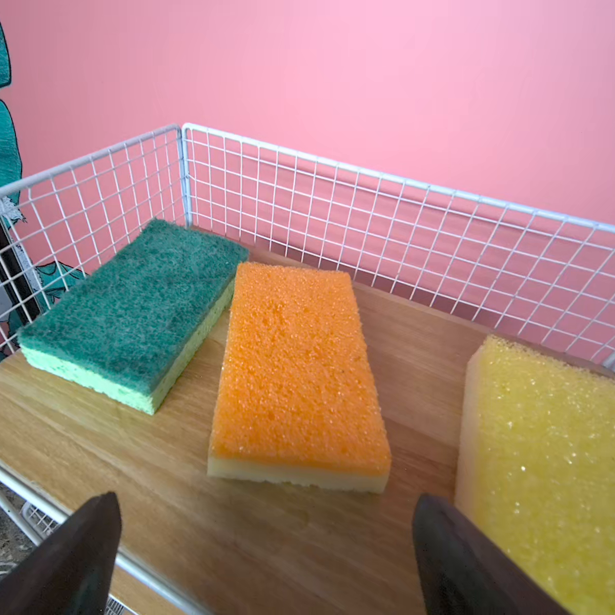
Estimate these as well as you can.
Q1. Which way, left or right in the camera's view, would the green sponge at (131, 313) move if kicked on the side turned toward the orange sponge at (296, 367)? Answer in JSON.
A1. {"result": "left"}

Q2. To correct an aim that landed on the green sponge at (131, 313) when the orange sponge at (296, 367) was the target, which way in the image should it move, right or left? Answer in JSON.
A2. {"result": "right"}

Q3. One statement says the yellow sponge at (574, 479) is right of the image centre; another says it is left. Which should be rejected, the second or the first? Answer in JSON.
A3. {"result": "the second"}

